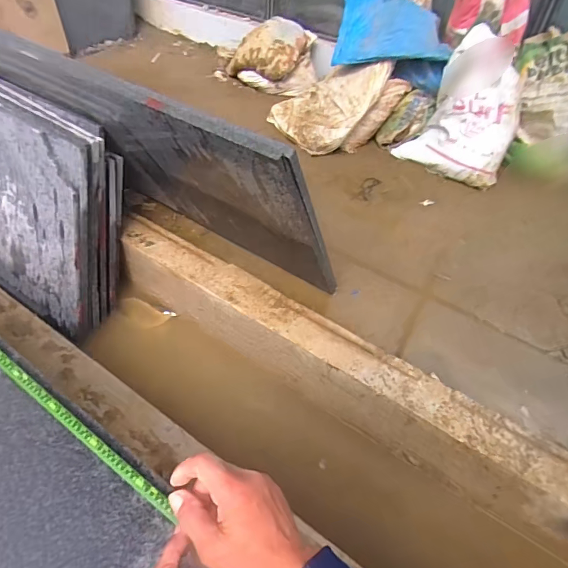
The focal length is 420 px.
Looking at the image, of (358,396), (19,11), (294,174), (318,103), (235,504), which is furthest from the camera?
(19,11)

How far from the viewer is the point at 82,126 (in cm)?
98.2

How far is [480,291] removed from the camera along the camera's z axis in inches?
51.19

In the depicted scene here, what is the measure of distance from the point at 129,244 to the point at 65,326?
28.4 cm

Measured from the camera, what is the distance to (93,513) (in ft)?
1.839

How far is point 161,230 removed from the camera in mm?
1237

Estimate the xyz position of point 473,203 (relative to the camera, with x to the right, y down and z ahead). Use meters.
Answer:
(0.676, -0.287, 1.493)

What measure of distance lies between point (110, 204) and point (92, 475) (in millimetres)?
722

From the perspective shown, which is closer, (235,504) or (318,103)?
(235,504)

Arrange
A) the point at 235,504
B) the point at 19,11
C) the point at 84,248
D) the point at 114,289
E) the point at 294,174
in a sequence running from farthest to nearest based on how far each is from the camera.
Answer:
the point at 19,11
the point at 114,289
the point at 84,248
the point at 294,174
the point at 235,504

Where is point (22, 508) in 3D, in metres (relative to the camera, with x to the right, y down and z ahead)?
(-0.350, 0.301, 0.559)

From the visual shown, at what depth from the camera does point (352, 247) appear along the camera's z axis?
6.844 ft

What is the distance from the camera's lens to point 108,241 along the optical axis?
1.144 m

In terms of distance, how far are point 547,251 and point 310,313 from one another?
29.04 inches

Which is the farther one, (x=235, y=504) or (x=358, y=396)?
(x=358, y=396)

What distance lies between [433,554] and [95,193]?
118.7cm

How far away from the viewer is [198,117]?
2.263 feet

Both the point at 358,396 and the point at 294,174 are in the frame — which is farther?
the point at 358,396

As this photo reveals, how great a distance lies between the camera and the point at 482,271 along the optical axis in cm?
124.6

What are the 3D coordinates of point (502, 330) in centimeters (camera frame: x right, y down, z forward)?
(58.6, 12.4, 112.3)

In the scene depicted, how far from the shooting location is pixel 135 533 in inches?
21.58

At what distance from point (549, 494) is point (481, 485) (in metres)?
0.137

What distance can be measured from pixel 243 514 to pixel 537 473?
2.315 feet
